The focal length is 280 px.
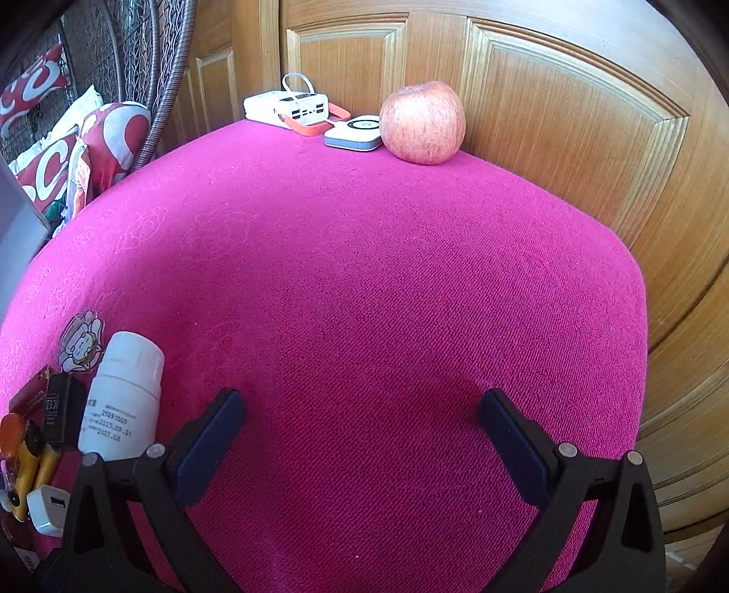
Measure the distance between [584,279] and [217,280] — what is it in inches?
9.75

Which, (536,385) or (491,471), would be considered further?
(536,385)

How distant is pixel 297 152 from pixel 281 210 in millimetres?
113

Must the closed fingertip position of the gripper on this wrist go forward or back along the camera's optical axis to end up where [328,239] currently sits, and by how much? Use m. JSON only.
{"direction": "forward", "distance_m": 0.044}

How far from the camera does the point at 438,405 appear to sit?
11.2cm

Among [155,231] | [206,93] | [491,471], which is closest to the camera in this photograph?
[491,471]

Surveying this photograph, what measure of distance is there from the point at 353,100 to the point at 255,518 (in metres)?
0.451

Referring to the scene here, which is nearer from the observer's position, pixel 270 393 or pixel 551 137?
pixel 270 393

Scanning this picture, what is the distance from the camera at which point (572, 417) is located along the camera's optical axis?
0.339 ft

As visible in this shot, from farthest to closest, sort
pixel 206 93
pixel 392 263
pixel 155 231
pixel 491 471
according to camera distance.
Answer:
pixel 206 93, pixel 155 231, pixel 392 263, pixel 491 471

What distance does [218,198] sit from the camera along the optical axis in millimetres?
209

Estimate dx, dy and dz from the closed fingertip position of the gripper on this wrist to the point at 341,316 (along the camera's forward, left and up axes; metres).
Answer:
(0.010, 0.011, 0.033)

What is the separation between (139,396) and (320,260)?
122 mm

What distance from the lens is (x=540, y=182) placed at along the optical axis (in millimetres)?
238

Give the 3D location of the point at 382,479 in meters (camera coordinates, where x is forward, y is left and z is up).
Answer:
(0.094, -0.008, -0.066)

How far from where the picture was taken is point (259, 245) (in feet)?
0.560

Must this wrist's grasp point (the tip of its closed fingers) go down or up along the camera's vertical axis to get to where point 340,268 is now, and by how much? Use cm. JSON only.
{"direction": "up", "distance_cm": 5.9}

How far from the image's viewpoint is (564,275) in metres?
0.157

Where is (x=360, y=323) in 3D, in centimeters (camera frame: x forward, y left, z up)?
(13.7, 0.1, -0.7)

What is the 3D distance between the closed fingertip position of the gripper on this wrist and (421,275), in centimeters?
6.9

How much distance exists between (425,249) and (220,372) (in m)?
0.134

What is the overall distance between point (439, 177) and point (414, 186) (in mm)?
32

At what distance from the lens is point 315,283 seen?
0.498 ft

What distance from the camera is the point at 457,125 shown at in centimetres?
20.1

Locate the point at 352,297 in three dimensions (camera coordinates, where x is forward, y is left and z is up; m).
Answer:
(0.146, 0.005, 0.006)

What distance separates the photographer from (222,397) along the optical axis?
0.308 ft

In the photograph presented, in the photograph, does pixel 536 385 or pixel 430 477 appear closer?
pixel 430 477
